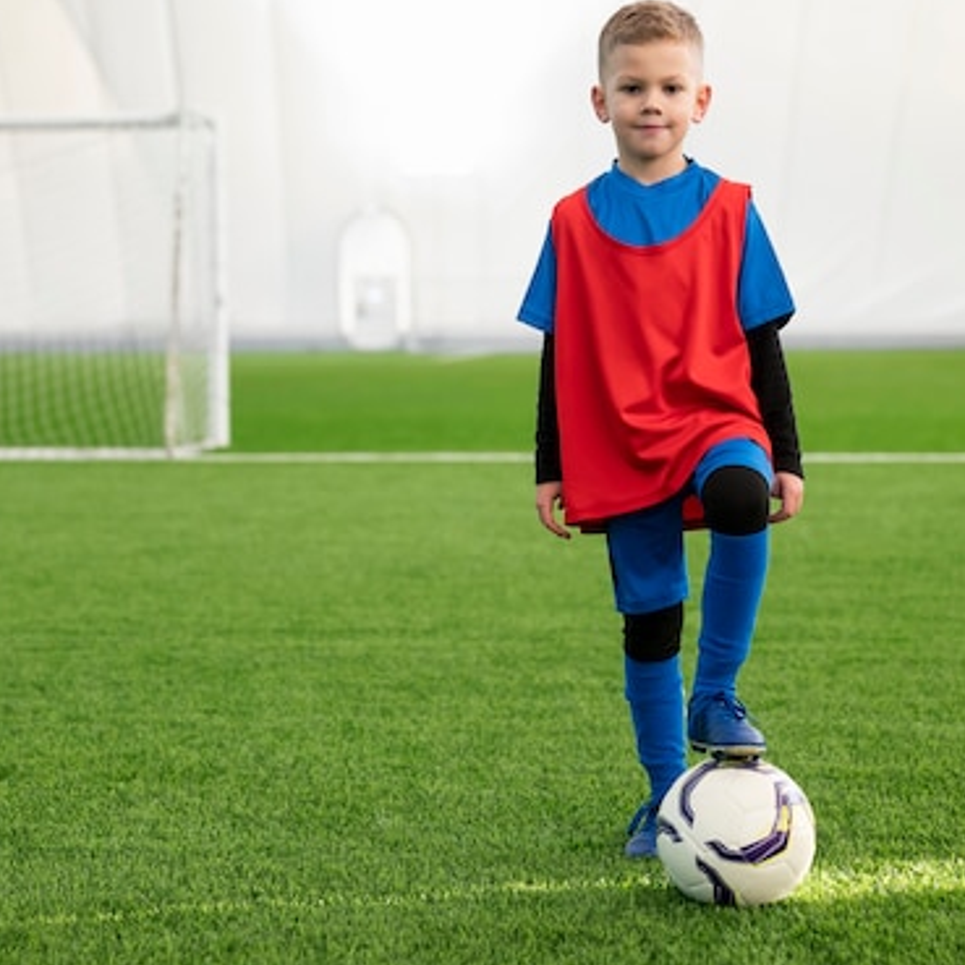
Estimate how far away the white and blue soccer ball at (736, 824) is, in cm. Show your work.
Edge pixels: (656, 833), (816, 833)
Real span ≈ 23.1 cm
Span in the image = 816 - 656 = 160 px
Focal length ≈ 1690 px
Depth = focal length * real span / span in the image = 1690 * 23.1 / 160 = 244.0 cm
